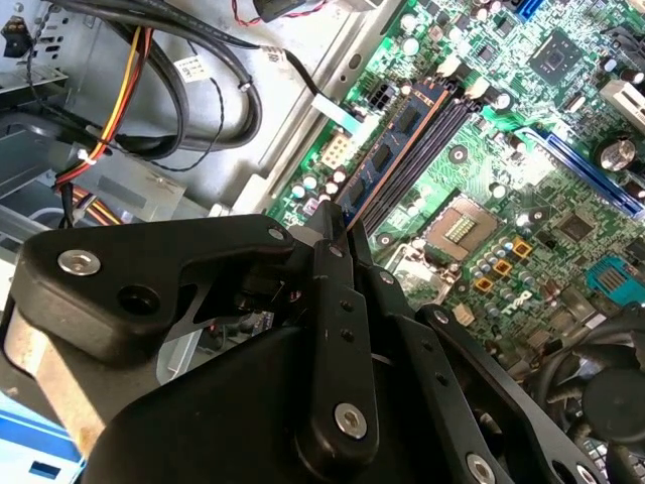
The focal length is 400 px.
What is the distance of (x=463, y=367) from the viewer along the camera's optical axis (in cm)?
10.5

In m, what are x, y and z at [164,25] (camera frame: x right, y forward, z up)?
(-0.078, 0.196, 0.107)

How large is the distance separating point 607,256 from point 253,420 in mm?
315

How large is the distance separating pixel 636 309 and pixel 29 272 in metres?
0.30

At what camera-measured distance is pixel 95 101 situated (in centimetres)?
24.9

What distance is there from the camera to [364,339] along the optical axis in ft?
0.28

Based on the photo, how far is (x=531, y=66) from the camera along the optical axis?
22.6cm

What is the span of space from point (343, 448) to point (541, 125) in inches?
9.77

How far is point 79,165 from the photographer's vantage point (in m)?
0.21

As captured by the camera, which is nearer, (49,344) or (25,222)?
(49,344)

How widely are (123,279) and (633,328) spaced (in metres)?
0.28

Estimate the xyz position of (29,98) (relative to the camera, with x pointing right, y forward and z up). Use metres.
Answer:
(-0.149, 0.201, 0.073)

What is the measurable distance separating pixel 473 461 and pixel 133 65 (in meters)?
0.21

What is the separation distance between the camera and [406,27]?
216 millimetres

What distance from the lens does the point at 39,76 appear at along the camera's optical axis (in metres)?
0.21

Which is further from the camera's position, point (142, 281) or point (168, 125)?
point (168, 125)

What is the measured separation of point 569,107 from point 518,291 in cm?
13.8

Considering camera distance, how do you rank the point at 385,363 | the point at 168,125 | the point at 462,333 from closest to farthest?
the point at 385,363, the point at 462,333, the point at 168,125

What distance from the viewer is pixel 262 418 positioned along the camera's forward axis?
64 millimetres

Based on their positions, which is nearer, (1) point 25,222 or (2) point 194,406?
(2) point 194,406

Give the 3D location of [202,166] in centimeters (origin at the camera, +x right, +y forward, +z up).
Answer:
(-8.2, 27.2, 5.1)

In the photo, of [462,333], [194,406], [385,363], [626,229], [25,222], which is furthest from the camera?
[626,229]

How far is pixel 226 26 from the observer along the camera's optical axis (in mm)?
225
